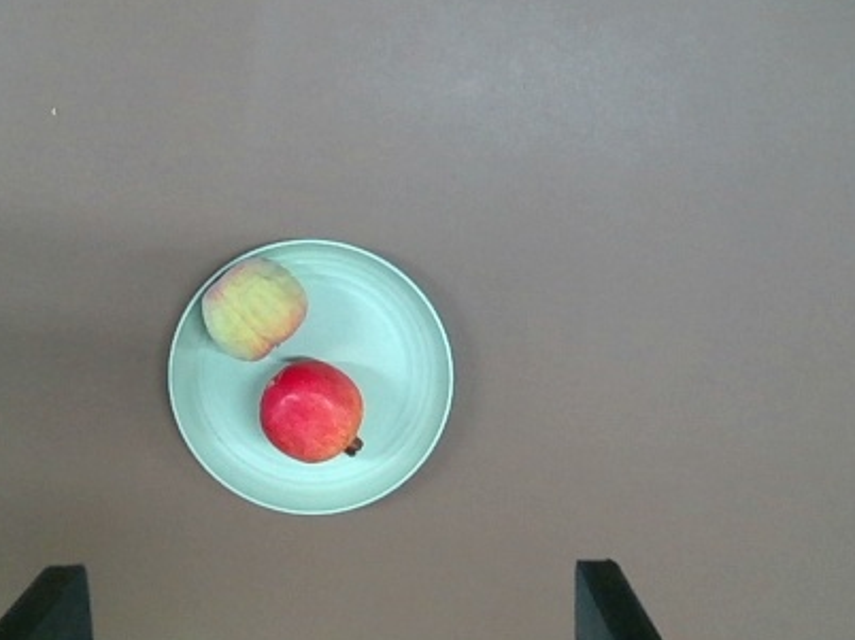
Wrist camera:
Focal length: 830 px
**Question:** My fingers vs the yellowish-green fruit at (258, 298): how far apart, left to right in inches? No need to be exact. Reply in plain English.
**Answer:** Looks like 3 inches left.

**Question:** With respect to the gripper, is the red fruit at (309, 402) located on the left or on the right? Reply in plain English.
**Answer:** Left, as far as I can tell.

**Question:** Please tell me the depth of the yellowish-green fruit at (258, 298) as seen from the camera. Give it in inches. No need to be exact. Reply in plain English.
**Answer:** The camera is 24 inches from the yellowish-green fruit at (258, 298).

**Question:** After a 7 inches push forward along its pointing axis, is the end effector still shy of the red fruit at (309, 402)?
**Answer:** Yep

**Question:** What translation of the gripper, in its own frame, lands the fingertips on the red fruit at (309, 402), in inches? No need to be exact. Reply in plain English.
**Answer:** Using the gripper's own axes, the move from the fingertips to the red fruit at (309, 402) is 2 inches left, 3 inches down and 17 inches forward.

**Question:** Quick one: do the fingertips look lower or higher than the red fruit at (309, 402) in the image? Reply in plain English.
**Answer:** The fingertips are lower in the image.

